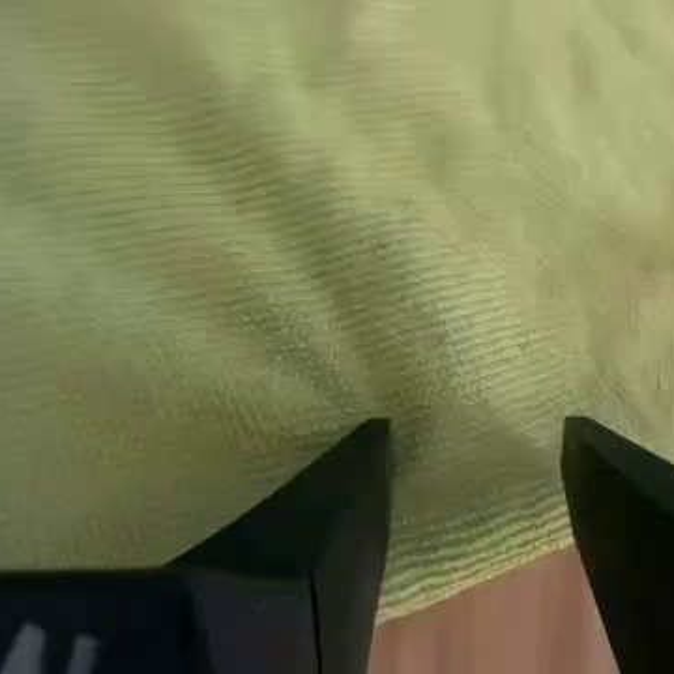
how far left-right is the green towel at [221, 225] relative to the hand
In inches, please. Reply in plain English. The lateral move that lines the hand up with the green towel is 1.9 inches left.
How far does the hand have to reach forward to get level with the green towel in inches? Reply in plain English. To be level with the green towel, the gripper must still advance 0.8 inches.
